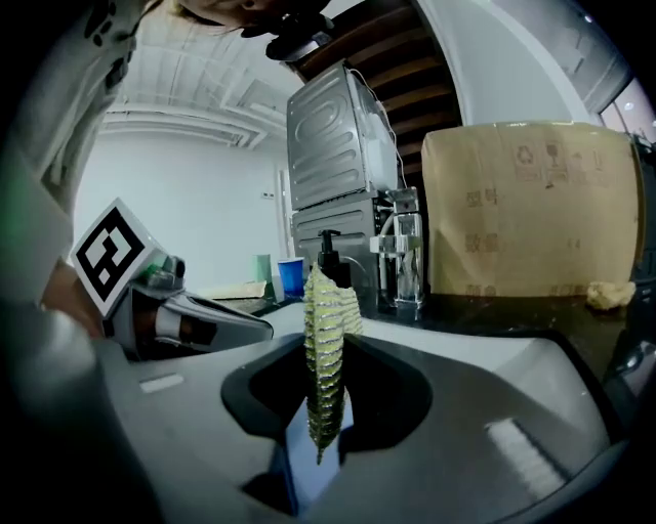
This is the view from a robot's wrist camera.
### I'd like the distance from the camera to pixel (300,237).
0.84 m.

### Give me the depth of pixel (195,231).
1.50 m.

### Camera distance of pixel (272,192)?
2.30 m.

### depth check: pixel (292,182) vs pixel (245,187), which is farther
Pixel (245,187).

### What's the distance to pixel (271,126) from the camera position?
1.61 m.

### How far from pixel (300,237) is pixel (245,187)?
1.80 m.

